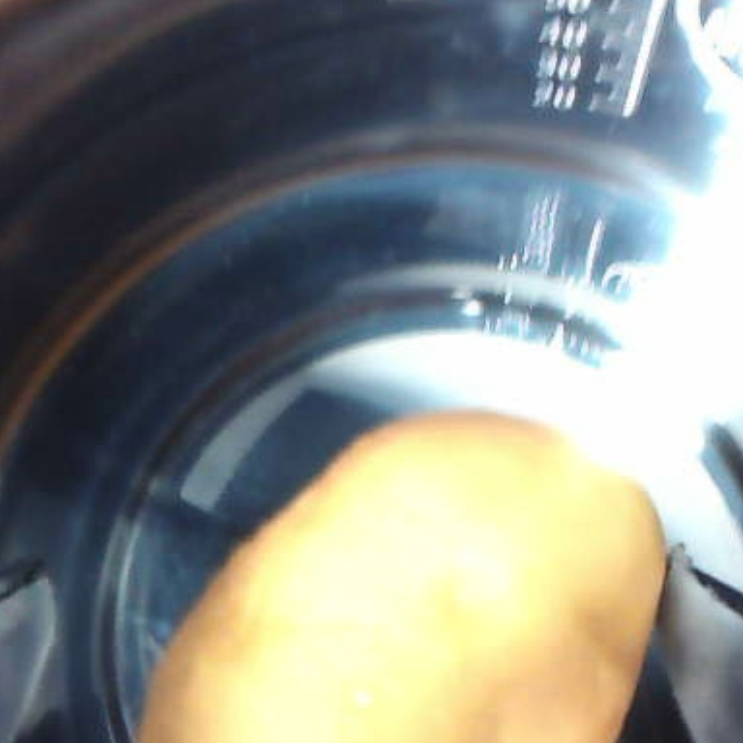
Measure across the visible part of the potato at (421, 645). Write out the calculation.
Actual span ≈ 6.2 cm
Endpoints: (169, 645), (645, 645)
Span in the image = 645 − 169 = 476 px
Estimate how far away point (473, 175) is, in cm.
15.3
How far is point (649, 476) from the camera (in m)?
0.168
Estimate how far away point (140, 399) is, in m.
0.176
